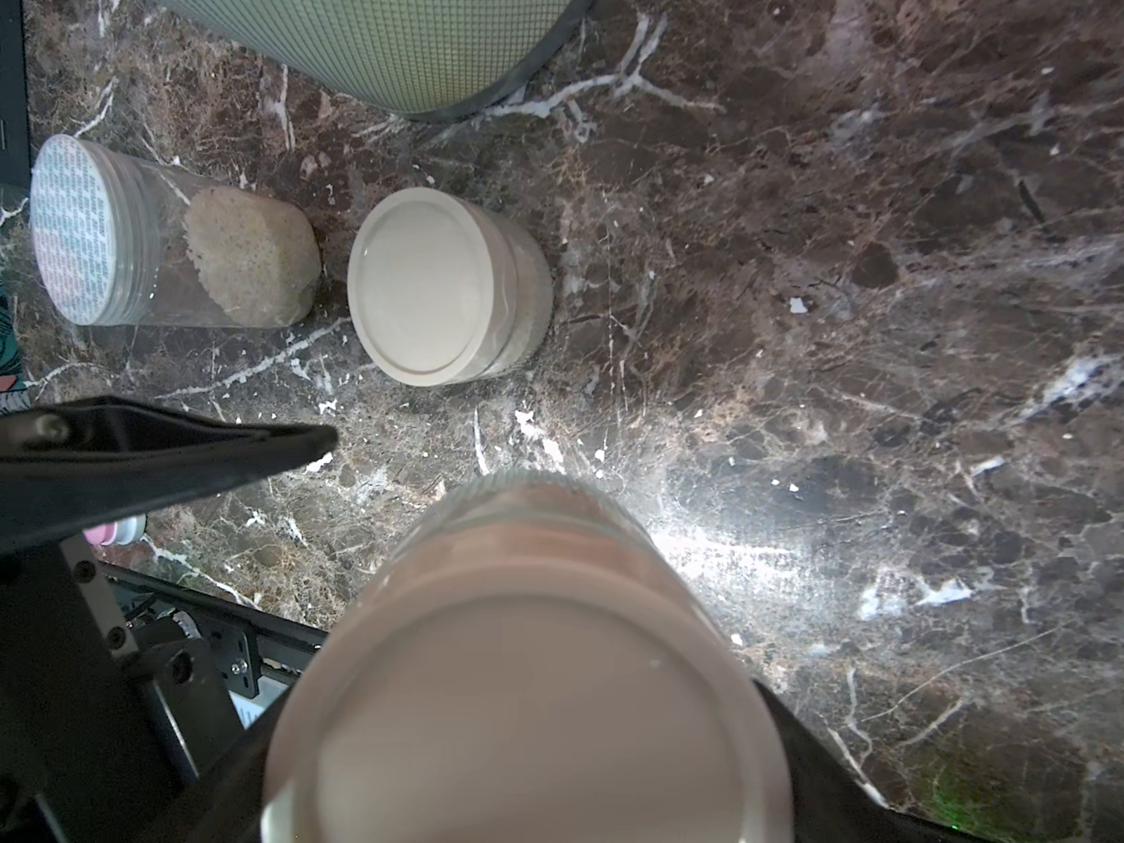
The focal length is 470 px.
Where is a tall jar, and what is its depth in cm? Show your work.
Pixel: (161, 247)
Endpoints: (147, 324), (190, 174)
Size in the image = sqrt((190 - 147)**2 + (324 - 174)**2) = 156 px
True size ~ 8.1 cm
Distance from the camera = focal length * true size / size in the image = 470 * 8.1 / 156 = 24.4 cm
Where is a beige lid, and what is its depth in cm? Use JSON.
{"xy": [428, 273], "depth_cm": 20.4}
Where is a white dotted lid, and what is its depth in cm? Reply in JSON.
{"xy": [68, 194], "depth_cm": 22.9}
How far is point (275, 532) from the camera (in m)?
0.402
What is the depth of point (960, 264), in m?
0.187
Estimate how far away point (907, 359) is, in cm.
19.9
